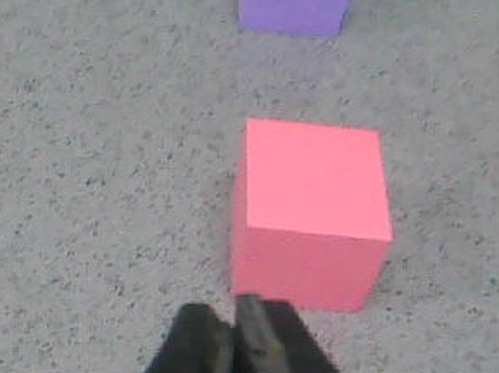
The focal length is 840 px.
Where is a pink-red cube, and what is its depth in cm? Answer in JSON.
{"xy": [311, 216], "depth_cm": 34.7}
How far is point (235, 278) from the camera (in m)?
0.375
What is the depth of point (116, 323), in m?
0.371
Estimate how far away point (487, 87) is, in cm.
50.4
